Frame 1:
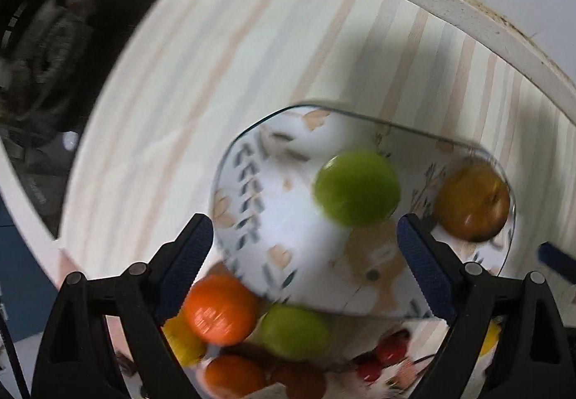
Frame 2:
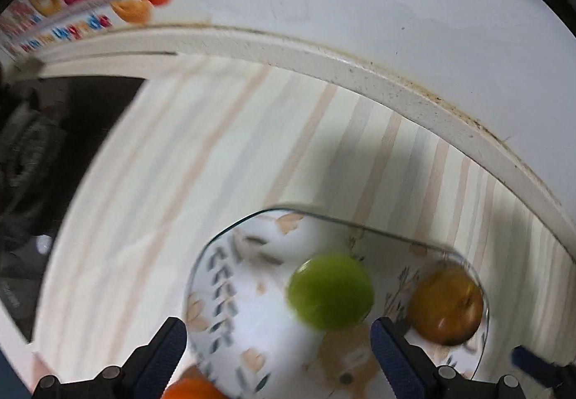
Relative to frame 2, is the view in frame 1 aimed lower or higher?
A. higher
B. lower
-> B
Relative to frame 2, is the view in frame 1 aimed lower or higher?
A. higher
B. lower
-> B
